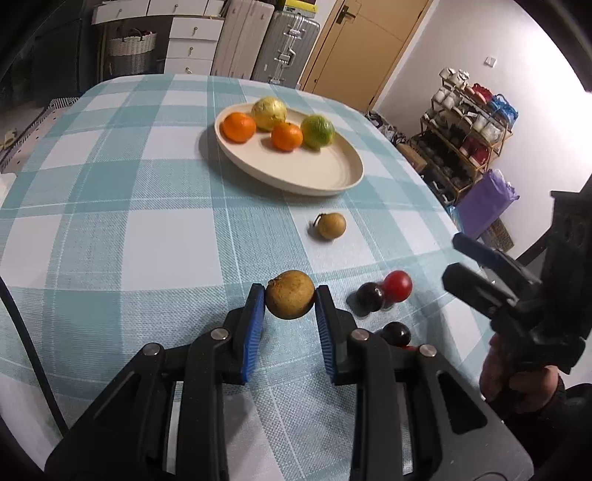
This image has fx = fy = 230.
Input: Suppose someone stood far beyond both objects, looking straight back toward the camera. Which would be nearer to them, the brown round fruit near (291,299) or the green citrus?
[a] the green citrus
[b] the brown round fruit
Output: [a] the green citrus
Input: If you slide a sheet of paper down over the printed photo from its top edge, which of the brown round fruit near (291,299) or the green citrus gets hidden first?
[a] the brown round fruit
[b] the green citrus
Output: [b] the green citrus
Input: Were the two exactly the same model, which would appear tinier in this gripper's view, the green citrus or the brown round fruit near (291,299)?
[a] the green citrus
[b] the brown round fruit
Output: [a] the green citrus
